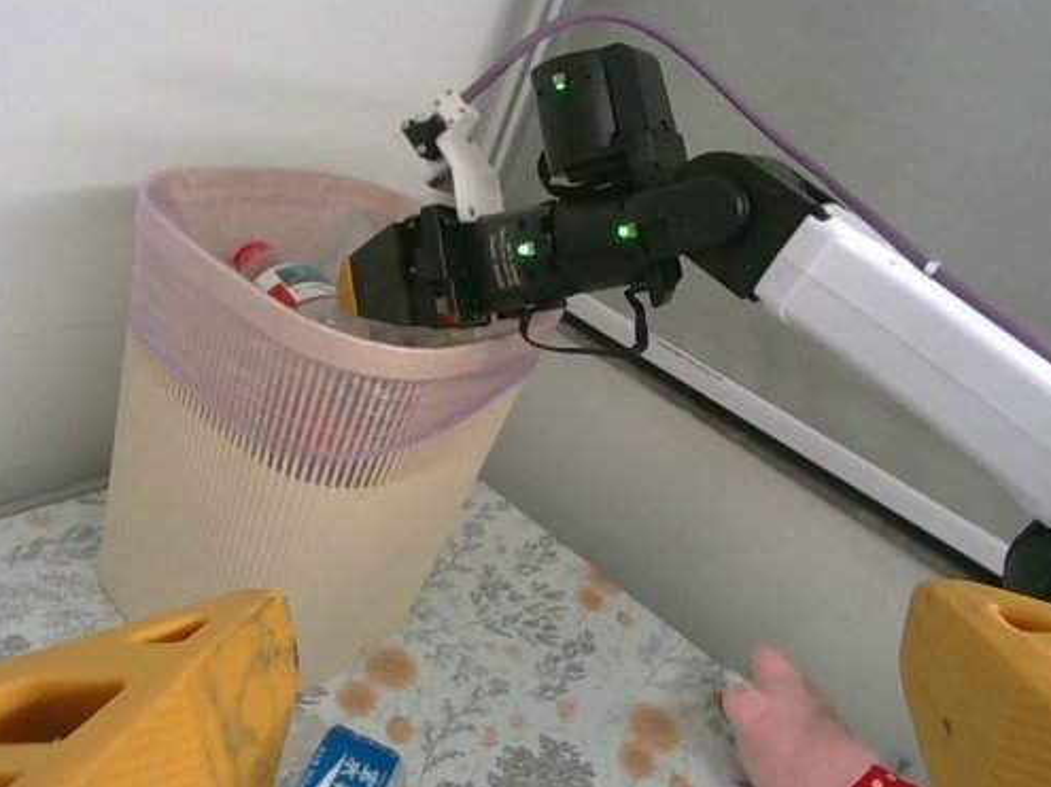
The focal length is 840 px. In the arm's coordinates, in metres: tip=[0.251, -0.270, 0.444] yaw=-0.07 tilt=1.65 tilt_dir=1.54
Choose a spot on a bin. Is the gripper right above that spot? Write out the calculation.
Bin: pixel (274, 446)
Where the gripper would land: below the image
Gap right in the image ≈ -0.112 m
Gap up in the image ≈ 0.328 m
Image right, in the arm's axes = (cos(yaw), sin(yaw)) = (cos(-0.07), sin(-0.07)) = (0.998, -0.070)
Image up, in the arm's axes = (-sin(yaw), cos(yaw)) = (0.070, 0.998)
Move = gap right * image right + gap up * image up = -0.112 * (0.998, -0.070) + 0.328 * (0.070, 0.998) = (-0.089, 0.335) m
Target = tip + move = (0.251, -0.270) + (-0.089, 0.335) = (0.162, 0.065) m
Length of the move = sqrt((-0.089)^2 + 0.335^2) = 0.347 m
Lined up (within 0.02 m)? 0.347 >= 0.02, so no
